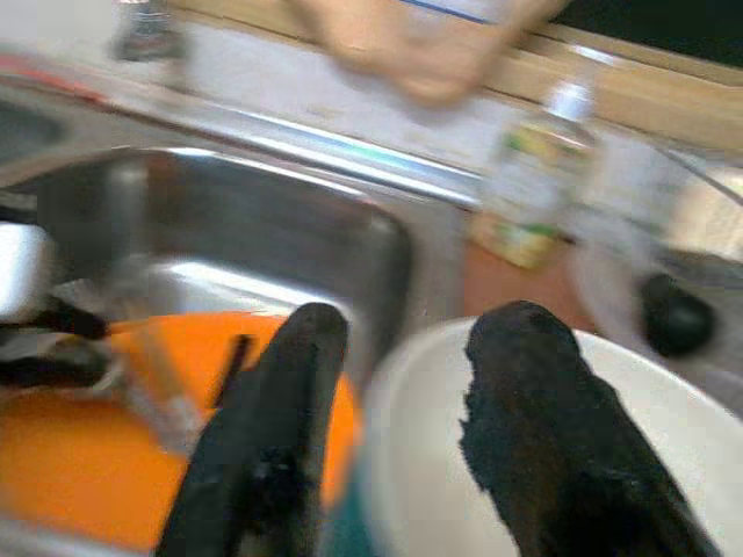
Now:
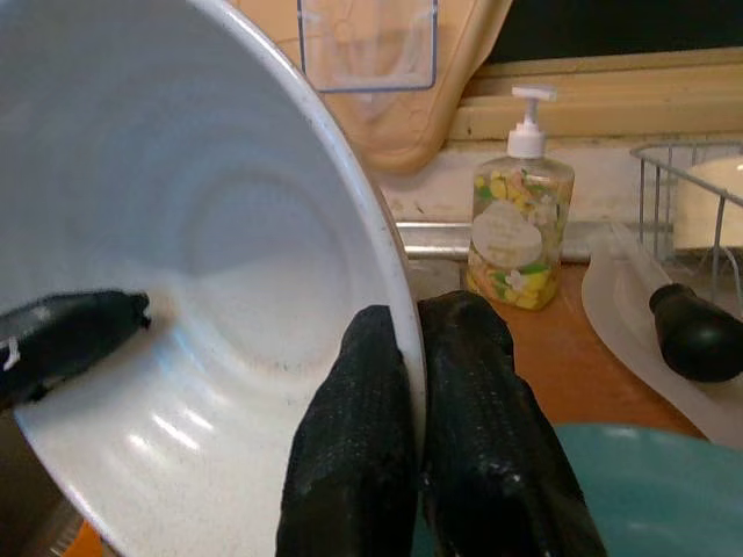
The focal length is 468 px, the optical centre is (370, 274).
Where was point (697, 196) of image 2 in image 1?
[702, 205]
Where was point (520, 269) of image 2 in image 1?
[526, 228]
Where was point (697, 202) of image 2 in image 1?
[698, 210]
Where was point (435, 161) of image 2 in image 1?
[465, 104]
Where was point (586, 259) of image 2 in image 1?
[578, 239]
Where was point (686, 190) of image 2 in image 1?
[694, 198]
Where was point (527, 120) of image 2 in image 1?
[579, 83]
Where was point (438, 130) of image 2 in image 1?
[479, 72]
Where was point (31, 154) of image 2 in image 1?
out of view
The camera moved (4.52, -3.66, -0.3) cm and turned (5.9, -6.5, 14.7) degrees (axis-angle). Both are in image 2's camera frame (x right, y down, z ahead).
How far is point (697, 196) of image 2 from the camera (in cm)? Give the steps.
In image 1: (702, 205)
Lens distortion: small
Without the rotation = (702, 205) rotated by (-5.9, 6.5, -14.7) degrees = (755, 155)
Parallax in x = 755 - 697 = 58 px
Pixels from centre = 755 - 370 = 385 px
Depth = (focal length · move right - pixels from centre · move ahead) / parallax = (468 · 4.52 - 385 · (-0.3)) / 58 = (2115.36 - (-115.5)) / 58 = 2230.86 / 58 = 38.5 cm
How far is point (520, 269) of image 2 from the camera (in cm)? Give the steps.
In image 1: (526, 228)
Lens distortion: small
Without the rotation = (526, 228) rotated by (-5.9, 6.5, -14.7) degrees = (574, 229)
Parallax in x = 574 - 520 = 54 px
Pixels from centre = 574 - 370 = 204 px
Depth = (focal length · move right - pixels from centre · move ahead) / parallax = (468 · 4.52 - 204 · (-0.3)) / 54 = (2115.36 - (-61.2)) / 54 = 2176.56 / 54 = 40.3 cm
